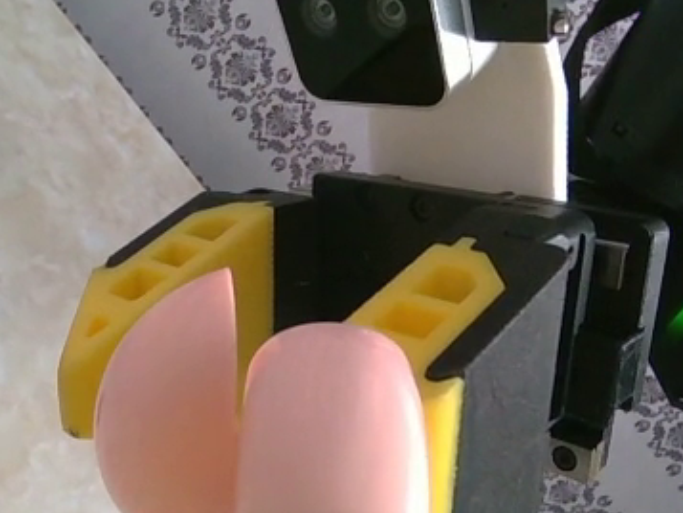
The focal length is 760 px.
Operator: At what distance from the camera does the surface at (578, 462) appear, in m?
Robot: Around 0.167 m.
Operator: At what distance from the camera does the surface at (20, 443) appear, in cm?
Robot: Around 35.2 cm.
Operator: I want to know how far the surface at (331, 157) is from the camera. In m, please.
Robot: Around 0.707 m.
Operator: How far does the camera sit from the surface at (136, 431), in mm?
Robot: Around 102 mm.
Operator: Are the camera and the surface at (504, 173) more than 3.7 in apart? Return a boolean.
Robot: True
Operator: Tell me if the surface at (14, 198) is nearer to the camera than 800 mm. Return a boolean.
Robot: True
